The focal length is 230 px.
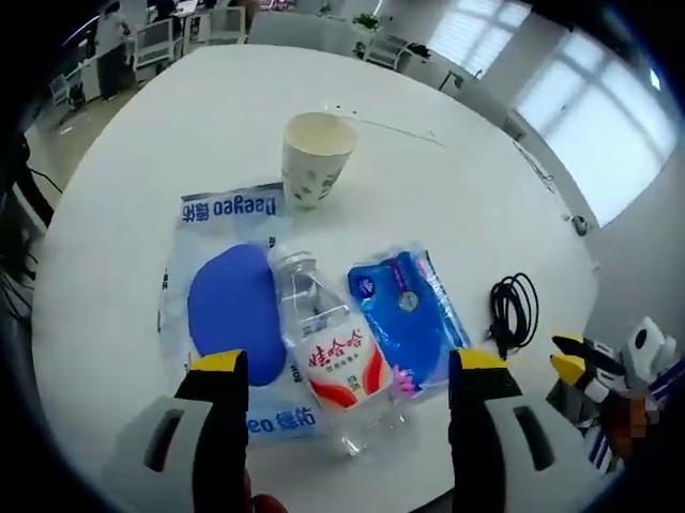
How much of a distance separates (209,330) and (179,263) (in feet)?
0.201

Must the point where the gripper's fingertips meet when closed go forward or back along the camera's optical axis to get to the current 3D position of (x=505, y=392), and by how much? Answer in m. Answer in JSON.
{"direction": "back", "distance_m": 0.067}

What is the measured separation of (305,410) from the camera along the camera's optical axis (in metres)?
0.136

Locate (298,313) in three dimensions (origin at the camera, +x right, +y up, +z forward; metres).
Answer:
(-0.033, -0.038, 0.139)

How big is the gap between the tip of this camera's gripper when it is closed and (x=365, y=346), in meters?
0.013

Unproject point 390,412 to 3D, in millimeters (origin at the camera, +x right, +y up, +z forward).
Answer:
(36, -137, 160)

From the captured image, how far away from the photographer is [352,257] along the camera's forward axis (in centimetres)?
22.0

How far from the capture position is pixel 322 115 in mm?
186

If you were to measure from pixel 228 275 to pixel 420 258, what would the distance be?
19.3cm

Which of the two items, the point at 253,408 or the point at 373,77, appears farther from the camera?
the point at 373,77

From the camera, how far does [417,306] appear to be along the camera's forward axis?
0.643 ft

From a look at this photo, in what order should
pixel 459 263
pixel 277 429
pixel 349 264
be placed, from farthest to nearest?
pixel 459 263
pixel 349 264
pixel 277 429

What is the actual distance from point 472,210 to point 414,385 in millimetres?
307

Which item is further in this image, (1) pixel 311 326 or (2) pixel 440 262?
(2) pixel 440 262

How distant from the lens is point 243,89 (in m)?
0.312

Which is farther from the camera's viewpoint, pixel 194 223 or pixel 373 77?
pixel 373 77

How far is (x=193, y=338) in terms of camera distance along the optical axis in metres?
0.129

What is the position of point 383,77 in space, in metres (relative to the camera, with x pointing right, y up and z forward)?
(0.120, 0.616, 0.601)

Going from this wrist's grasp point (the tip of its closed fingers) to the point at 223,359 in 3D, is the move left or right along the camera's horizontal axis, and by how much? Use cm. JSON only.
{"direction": "left", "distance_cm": 5.8}

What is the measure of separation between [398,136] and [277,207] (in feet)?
0.999

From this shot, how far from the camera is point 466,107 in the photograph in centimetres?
88.1

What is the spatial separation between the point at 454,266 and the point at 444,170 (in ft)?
0.692

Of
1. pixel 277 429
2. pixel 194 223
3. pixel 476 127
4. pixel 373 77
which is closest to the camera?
pixel 277 429

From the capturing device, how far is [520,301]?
10.88 inches

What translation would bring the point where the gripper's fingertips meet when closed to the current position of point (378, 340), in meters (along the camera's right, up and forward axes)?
(0.028, -0.024, 0.061)

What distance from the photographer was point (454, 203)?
1.090 ft

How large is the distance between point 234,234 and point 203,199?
0.148 ft
